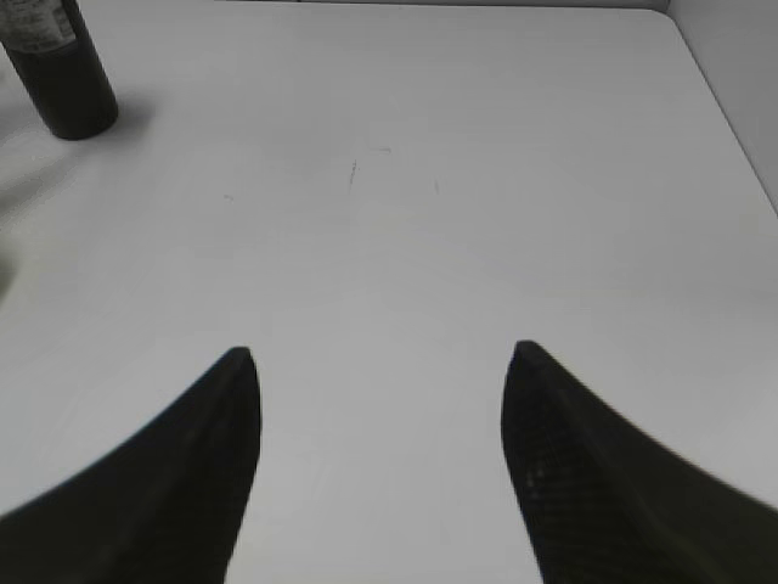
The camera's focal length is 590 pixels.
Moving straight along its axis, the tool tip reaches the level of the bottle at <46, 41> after 35.6 cm.
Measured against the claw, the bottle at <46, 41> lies left.
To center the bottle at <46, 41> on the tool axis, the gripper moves 23.1 cm left and 4.4 cm up.
